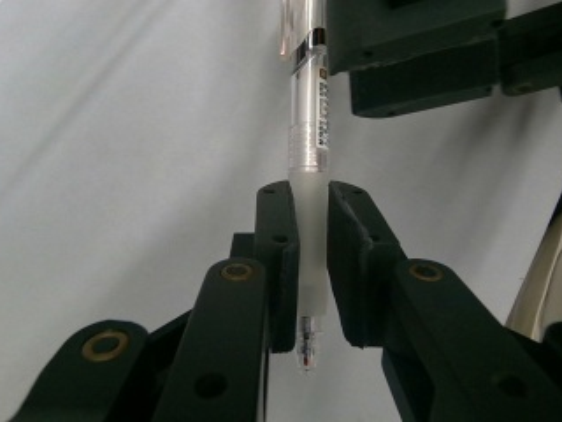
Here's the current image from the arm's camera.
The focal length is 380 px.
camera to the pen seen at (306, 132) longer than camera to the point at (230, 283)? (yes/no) Yes.
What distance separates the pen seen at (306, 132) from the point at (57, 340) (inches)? ~4 in.
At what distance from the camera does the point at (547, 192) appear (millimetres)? ~173 mm.
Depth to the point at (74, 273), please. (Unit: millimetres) ~122 mm.
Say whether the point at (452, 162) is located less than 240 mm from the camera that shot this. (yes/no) Yes.
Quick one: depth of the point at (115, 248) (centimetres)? ~13 cm.
